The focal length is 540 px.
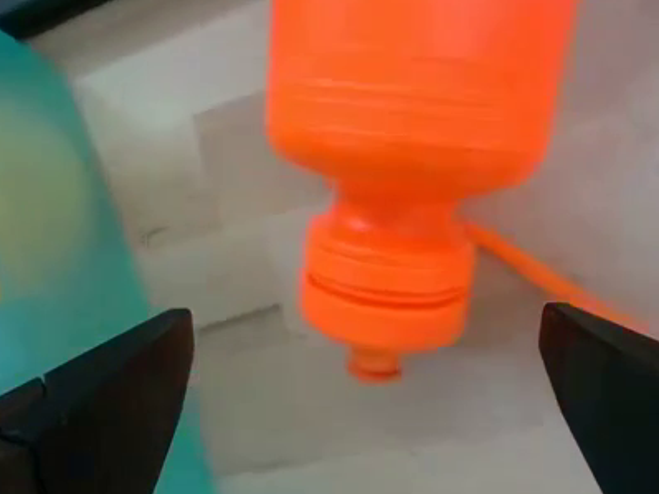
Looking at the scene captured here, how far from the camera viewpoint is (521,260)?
0.553 feet

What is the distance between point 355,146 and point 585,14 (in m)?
0.10

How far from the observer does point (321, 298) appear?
0.14 m

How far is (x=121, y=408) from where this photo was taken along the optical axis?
0.08 m

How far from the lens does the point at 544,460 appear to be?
0.563ft

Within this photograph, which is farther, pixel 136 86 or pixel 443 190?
pixel 136 86

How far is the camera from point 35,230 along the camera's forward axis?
0.545 ft

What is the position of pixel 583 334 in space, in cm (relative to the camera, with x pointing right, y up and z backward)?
(4.4, -1.5, -9.2)

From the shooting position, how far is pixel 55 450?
0.06 meters

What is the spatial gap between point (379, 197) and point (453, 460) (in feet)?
0.33

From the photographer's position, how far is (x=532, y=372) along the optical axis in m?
0.17

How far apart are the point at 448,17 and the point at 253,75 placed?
98 millimetres

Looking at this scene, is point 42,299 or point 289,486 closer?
point 42,299

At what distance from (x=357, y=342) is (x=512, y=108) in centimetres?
6.7

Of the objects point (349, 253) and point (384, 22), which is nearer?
point (384, 22)

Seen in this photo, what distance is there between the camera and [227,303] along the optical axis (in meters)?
0.20

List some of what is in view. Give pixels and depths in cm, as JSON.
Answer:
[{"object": "orange bottle", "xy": [418, 108], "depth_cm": 11.4}]

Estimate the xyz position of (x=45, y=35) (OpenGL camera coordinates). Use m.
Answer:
(-0.113, 0.084, -0.212)
